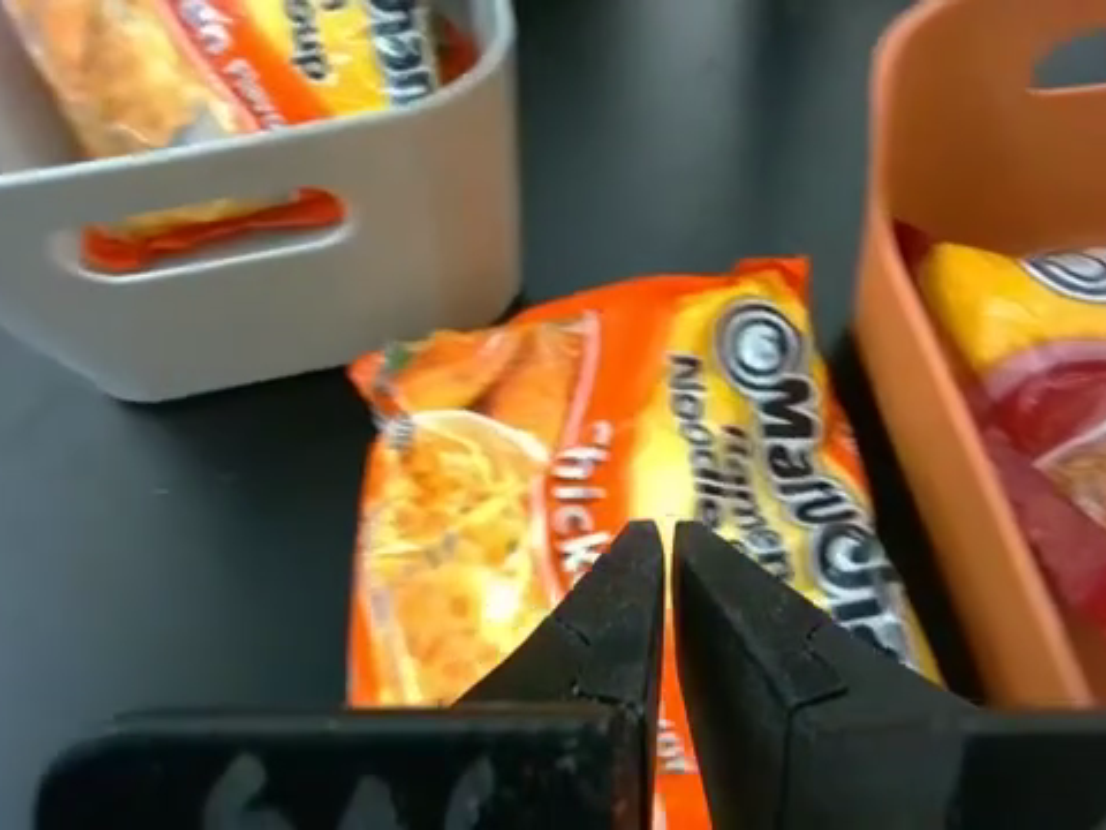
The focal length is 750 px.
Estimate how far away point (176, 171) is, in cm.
13.2
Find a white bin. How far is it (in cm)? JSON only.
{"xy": [266, 310], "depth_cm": 17.0}
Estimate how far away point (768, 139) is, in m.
0.245
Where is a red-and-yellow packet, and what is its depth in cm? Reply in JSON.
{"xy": [604, 413], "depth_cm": 15.9}
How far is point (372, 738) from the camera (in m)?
0.035
